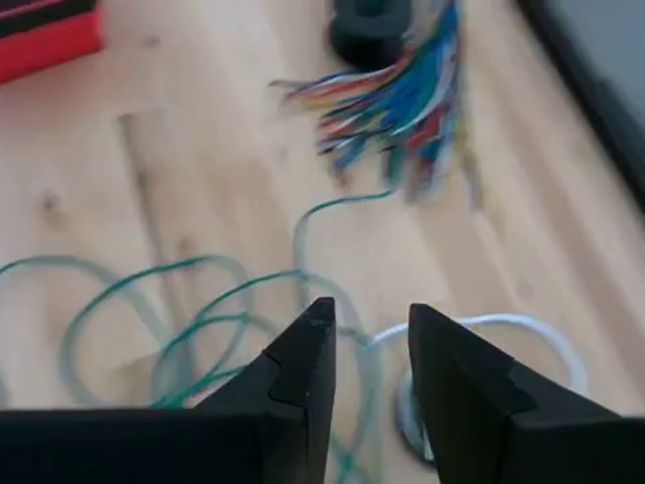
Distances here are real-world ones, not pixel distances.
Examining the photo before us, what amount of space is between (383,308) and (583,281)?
15.4 cm

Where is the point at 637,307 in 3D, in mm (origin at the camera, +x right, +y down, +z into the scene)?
(231, 48, 310)

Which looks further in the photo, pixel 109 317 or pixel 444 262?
pixel 444 262

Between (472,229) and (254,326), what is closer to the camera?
(254,326)

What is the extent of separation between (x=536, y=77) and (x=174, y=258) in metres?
0.334

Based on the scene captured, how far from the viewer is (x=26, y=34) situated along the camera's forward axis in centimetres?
27.1

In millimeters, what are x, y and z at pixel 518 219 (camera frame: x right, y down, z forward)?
(146, -16, 320)

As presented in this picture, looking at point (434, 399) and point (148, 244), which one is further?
point (148, 244)

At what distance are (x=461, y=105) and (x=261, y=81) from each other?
0.155 metres

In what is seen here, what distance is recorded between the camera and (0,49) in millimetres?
272

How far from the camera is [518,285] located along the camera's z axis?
302 millimetres

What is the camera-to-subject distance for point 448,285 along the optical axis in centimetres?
29.5

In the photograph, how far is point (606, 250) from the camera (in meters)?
0.323

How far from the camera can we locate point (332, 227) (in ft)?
0.975

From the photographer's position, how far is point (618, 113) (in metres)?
0.346

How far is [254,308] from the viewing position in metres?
0.271

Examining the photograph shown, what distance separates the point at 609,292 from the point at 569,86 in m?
0.181

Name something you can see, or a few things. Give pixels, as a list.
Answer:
- white cord (542, 330)
